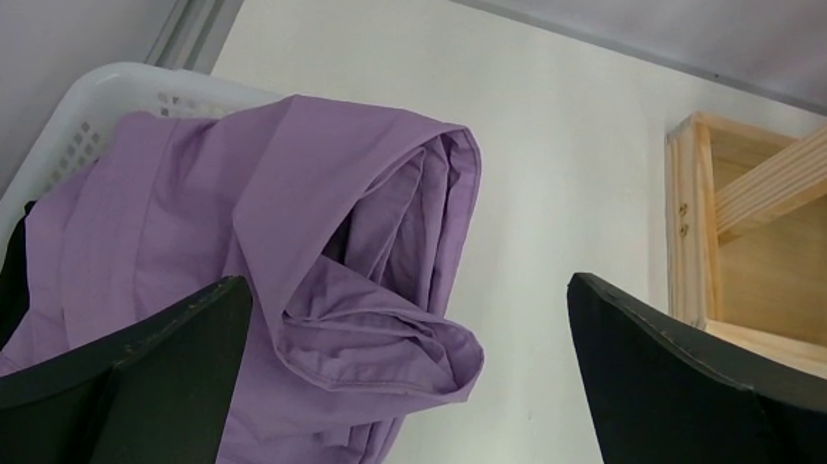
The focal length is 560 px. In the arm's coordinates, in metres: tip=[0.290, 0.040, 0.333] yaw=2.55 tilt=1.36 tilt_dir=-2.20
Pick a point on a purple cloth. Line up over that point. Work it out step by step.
Purple cloth: at (190, 202)
Going straight down, the gripper lands at: (354, 383)
Gap right in the picture: about -0.098 m
Gap up in the picture: about 0.104 m
Picture right, in the arm's axes = (cos(yaw), sin(yaw)) = (cos(2.55), sin(2.55)) = (-0.830, 0.558)
Picture up, in the arm's axes = (-sin(yaw), cos(yaw)) = (-0.558, -0.830)
Move = gap right * picture right + gap up * picture up = -0.098 * (-0.830, 0.558) + 0.104 * (-0.558, -0.830) = (0.023, -0.141) m
Goal = tip + move = (0.290, 0.040) + (0.023, -0.141) = (0.313, -0.101) m
Length of the move = sqrt(0.023^2 + (-0.141)^2) = 0.143 m
Lined up to begin with (within 0.02 m)? 0.143 >= 0.02, so no
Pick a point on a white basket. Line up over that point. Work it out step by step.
White basket: at (114, 90)
Going straight down, the gripper lands at: (354, 383)
Gap right in the picture: about -0.179 m
Gap up in the picture: about 0.216 m
Picture right, in the arm's axes = (cos(yaw), sin(yaw)) = (cos(2.55), sin(2.55)) = (-0.830, 0.558)
Picture up, in the arm's axes = (-sin(yaw), cos(yaw)) = (-0.558, -0.830)
Move = gap right * picture right + gap up * picture up = -0.179 * (-0.830, 0.558) + 0.216 * (-0.558, -0.830) = (0.028, -0.279) m
Goal = tip + move = (0.290, 0.040) + (0.028, -0.279) = (0.318, -0.239) m
Length of the move = sqrt(0.028^2 + (-0.279)^2) = 0.280 m
Lined up to begin with (within 0.02 m)? 0.280 >= 0.02, so no
